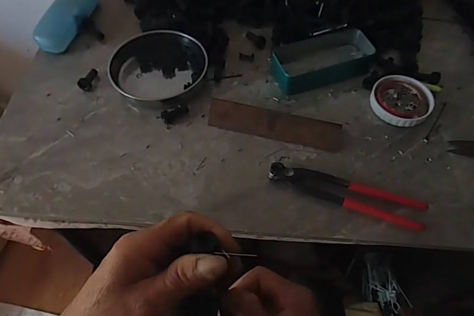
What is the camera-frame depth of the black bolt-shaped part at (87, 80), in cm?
50.7
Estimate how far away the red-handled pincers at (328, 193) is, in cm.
43.1
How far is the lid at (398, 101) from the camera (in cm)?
51.2
